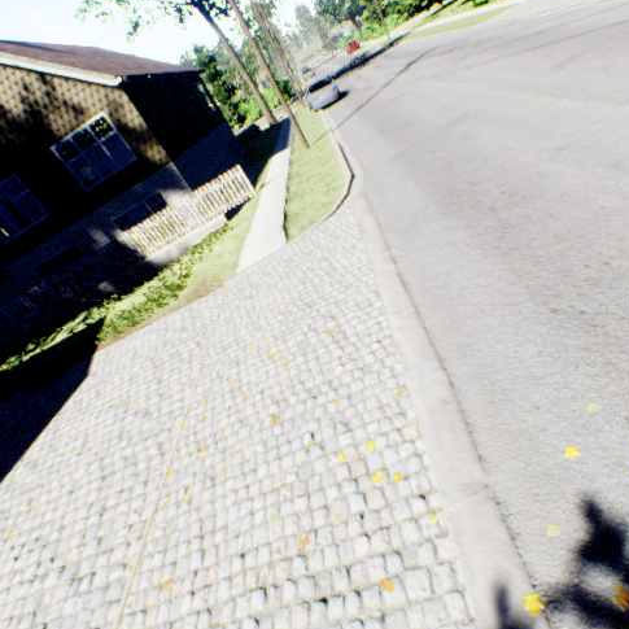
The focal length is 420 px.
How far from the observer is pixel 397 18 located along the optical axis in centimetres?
6456

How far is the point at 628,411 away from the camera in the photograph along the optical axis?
303cm

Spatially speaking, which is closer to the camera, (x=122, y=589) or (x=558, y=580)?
(x=558, y=580)

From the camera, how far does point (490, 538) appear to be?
2.82 meters

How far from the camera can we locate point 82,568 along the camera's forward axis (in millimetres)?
4603

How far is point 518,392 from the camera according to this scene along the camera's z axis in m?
3.61

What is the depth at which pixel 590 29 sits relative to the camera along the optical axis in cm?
1123

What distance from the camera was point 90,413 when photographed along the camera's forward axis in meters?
7.84

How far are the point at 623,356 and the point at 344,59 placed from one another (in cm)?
8145

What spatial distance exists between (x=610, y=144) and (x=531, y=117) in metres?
2.78

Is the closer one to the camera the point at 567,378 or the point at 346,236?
the point at 567,378

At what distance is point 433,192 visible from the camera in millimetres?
7881

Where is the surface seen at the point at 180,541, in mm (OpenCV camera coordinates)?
(-1352, 2290, 4170)

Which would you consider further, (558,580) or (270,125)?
(270,125)

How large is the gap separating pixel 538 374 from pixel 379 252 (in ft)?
12.5

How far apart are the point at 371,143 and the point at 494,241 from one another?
9287mm

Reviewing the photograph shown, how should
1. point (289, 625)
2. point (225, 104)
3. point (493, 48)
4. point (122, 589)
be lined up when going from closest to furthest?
point (289, 625), point (122, 589), point (493, 48), point (225, 104)

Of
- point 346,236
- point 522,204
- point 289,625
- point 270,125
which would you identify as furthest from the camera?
point 270,125

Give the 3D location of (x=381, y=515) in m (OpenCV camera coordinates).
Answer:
(0.53, 1.60, 3.31)

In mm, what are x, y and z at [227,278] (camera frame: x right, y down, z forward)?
(-2064, -864, 9807)

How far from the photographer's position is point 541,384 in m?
3.56

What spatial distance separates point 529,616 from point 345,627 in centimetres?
117

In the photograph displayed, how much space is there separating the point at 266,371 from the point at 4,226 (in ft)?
72.4
